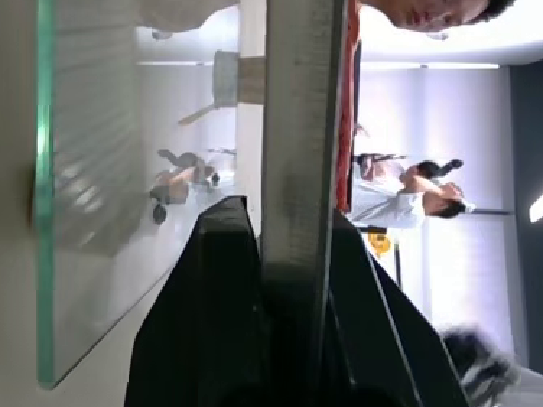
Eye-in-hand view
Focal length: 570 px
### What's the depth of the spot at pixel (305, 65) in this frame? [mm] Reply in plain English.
The depth is 60 millimetres.

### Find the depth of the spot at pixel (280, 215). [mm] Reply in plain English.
It's 63 millimetres away.

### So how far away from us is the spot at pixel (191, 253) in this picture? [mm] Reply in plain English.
Its depth is about 76 millimetres.

